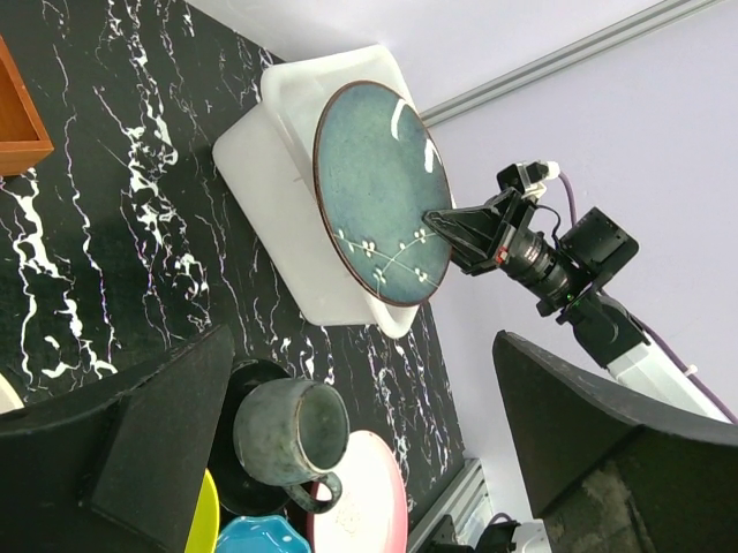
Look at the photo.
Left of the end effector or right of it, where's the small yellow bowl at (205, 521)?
Left
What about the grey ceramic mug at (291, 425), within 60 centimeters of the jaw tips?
Yes
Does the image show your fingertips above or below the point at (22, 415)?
Above
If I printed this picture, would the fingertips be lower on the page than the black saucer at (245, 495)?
No
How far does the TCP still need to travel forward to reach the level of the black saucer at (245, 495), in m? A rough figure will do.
About 0.03 meters
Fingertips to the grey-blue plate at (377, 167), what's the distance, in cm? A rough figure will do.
About 32 centimeters
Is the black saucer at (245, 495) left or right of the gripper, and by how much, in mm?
Left by 113 millimeters
